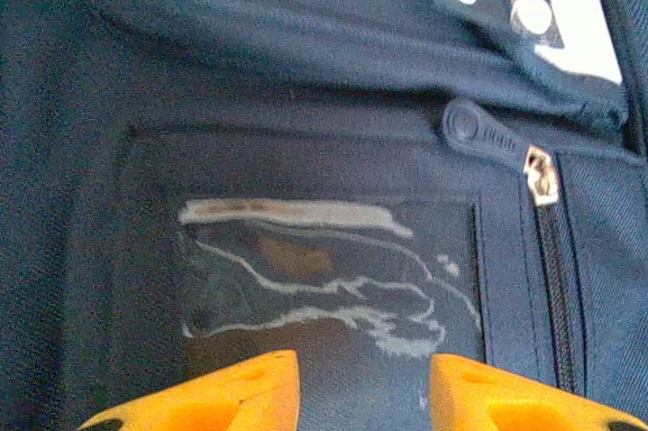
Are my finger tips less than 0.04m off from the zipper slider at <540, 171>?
No.

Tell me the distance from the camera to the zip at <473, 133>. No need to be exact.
Roughly 0.13m.

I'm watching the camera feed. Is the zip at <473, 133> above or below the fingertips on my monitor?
Above.

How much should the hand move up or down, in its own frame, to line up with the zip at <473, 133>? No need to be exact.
0.04m up.

